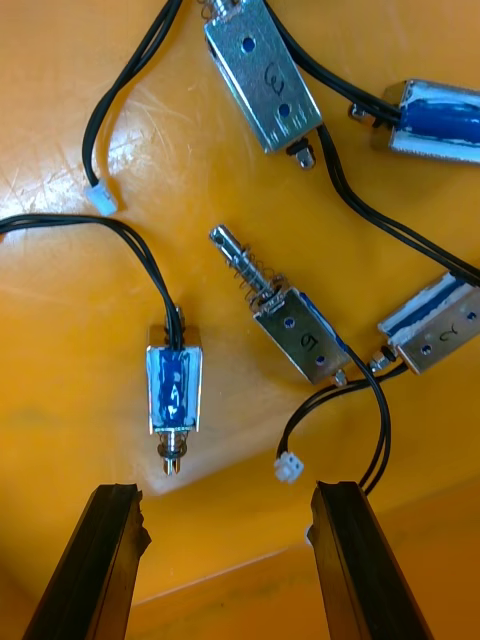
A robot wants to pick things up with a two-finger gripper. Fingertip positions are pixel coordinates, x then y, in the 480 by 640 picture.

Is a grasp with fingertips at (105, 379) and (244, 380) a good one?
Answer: Yes

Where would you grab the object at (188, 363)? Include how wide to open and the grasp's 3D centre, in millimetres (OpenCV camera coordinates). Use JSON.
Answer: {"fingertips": [[114, 379], [234, 379]], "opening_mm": 38, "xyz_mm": [-17, 22, 124]}

